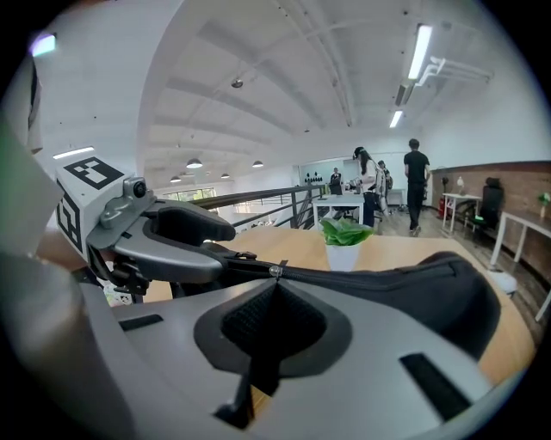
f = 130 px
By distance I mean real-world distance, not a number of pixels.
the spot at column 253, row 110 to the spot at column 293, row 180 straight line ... 11.7 ft
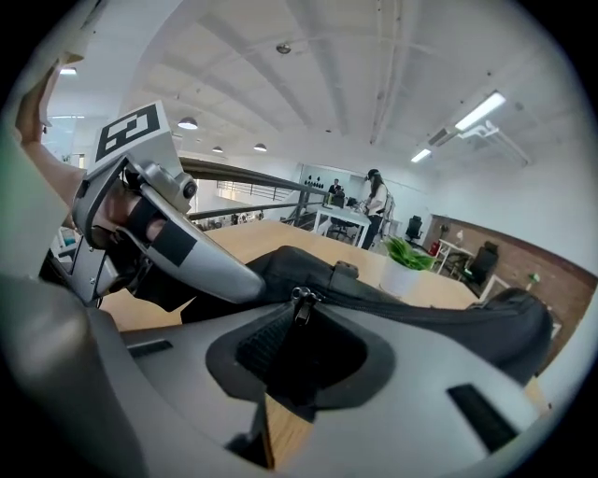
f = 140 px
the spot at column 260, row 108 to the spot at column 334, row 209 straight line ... 16.3 ft
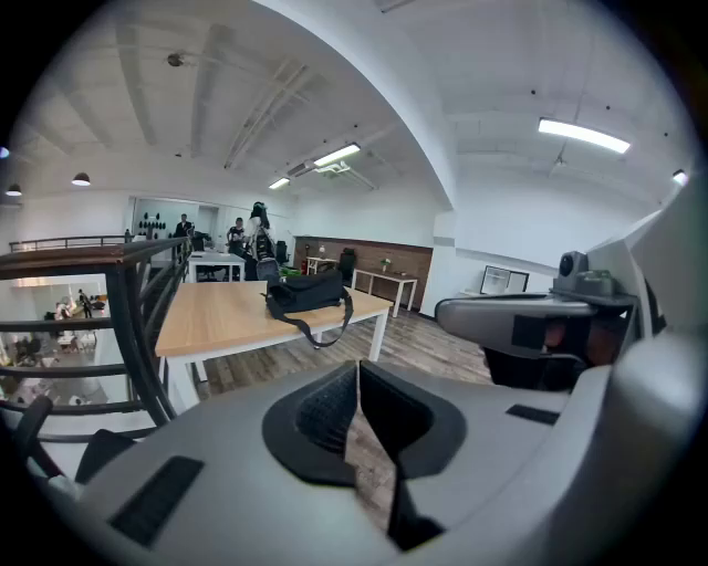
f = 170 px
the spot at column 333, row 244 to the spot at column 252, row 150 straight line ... 11.8 ft
